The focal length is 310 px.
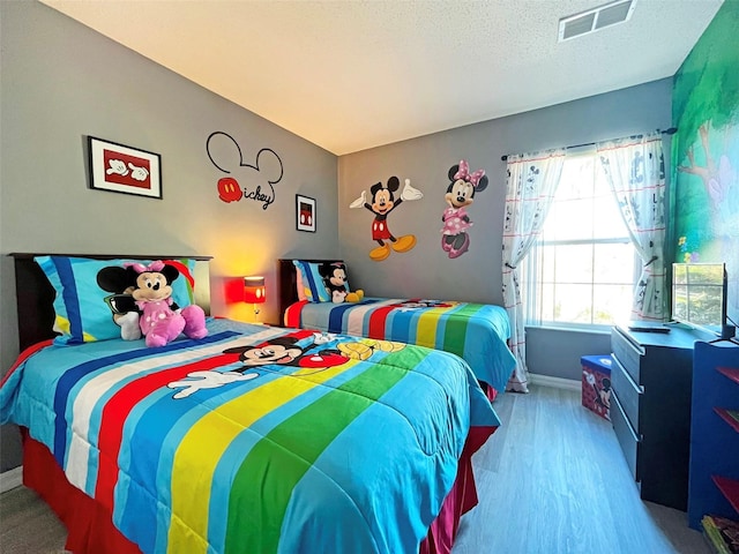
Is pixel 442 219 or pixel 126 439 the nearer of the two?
pixel 126 439

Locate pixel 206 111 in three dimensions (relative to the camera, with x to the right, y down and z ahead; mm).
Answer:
(-1343, -1362, 2539)

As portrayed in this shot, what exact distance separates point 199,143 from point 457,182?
2.49 metres

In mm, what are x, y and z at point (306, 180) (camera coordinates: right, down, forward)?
(-737, -1130, 3619)

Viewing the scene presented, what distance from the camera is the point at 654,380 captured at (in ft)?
5.08

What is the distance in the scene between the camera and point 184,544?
76 cm

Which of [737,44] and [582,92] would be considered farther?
[582,92]

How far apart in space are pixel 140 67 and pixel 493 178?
307cm

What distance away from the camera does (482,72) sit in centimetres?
236

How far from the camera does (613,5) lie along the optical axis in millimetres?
1748

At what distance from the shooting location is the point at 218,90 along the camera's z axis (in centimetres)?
256

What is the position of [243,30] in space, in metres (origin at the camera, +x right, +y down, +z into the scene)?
(-0.78, -1.52, 1.91)

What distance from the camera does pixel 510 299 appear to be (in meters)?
3.02

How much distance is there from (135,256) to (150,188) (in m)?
0.50

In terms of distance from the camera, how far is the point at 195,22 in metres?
1.85

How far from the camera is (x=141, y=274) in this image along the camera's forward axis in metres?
1.77

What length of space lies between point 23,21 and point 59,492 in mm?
2406

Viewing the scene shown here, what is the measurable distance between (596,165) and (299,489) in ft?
11.1

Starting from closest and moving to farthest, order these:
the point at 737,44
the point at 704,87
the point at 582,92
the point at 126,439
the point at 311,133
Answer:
the point at 126,439, the point at 737,44, the point at 704,87, the point at 582,92, the point at 311,133

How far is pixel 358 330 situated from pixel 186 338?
4.42ft

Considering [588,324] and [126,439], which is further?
[588,324]

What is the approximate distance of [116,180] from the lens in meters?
2.02

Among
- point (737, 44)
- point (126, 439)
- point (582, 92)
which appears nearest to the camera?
point (126, 439)
